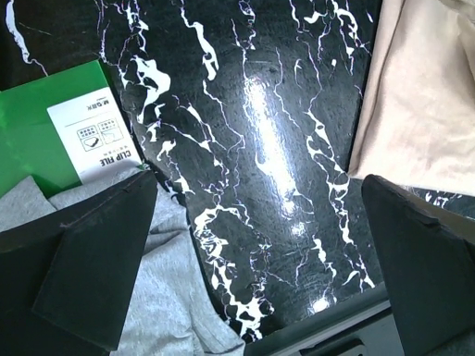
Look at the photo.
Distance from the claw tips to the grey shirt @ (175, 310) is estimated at 8.2 in.
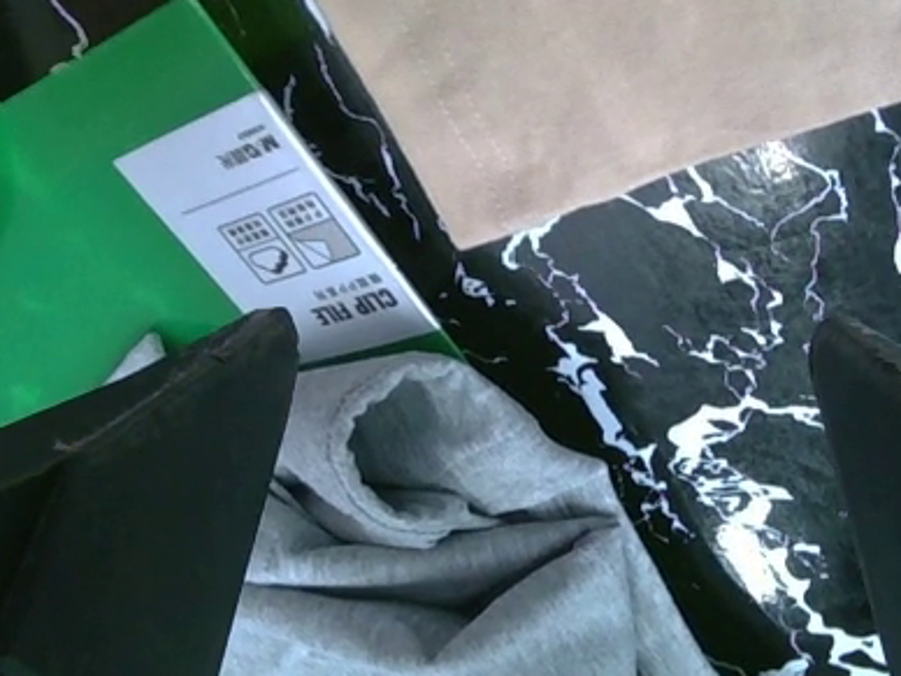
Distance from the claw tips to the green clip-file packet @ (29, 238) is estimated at 6.7 in.
